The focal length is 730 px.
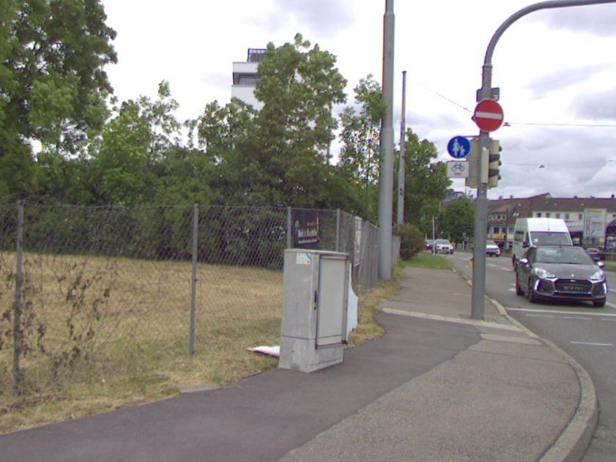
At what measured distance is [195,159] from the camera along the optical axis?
20.9 meters

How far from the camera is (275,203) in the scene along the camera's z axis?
20.5 metres

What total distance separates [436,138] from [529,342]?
44420 millimetres

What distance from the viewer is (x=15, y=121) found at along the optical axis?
28.7 m

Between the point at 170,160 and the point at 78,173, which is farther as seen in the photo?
the point at 170,160

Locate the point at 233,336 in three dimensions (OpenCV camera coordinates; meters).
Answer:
(-0.86, 1.16, 8.31)

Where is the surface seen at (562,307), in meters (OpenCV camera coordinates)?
(5.60, 1.64, 17.69)

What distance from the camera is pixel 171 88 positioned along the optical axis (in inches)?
910

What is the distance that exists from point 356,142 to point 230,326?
12.9 metres

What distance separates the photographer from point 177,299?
35.6ft

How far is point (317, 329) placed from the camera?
718 cm

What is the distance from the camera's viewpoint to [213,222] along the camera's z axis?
1966 centimetres

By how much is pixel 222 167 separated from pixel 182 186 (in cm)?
125

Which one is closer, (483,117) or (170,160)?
(483,117)

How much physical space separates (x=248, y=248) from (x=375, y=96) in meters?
5.44

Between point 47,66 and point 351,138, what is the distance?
52.0 feet

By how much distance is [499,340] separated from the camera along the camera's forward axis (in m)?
9.97

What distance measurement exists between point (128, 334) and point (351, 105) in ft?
46.4

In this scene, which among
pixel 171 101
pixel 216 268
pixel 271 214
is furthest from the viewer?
pixel 171 101

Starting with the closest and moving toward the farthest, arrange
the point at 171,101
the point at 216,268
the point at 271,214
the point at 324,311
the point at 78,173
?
the point at 324,311 < the point at 216,268 < the point at 271,214 < the point at 78,173 < the point at 171,101

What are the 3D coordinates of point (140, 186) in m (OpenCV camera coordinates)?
(-5.00, -1.28, 21.34)

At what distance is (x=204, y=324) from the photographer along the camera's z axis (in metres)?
8.62

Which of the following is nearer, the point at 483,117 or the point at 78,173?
the point at 483,117
